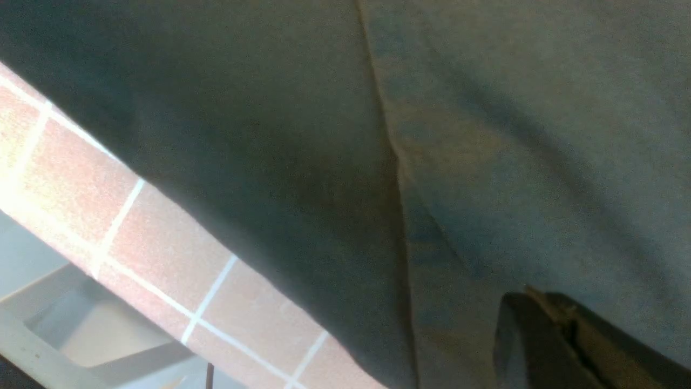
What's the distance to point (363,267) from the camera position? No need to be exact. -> It's 19 cm away.
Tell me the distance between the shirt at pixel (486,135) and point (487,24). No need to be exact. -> It's about 4 cm.
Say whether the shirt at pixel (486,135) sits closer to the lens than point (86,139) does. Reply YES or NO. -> YES.
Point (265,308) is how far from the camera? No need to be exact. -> Roughly 20 cm from the viewpoint.
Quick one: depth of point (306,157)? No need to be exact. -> Maybe 18 cm.
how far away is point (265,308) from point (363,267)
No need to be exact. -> That's roughly 4 cm.
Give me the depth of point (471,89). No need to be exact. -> It's roughly 16 cm from the lens.
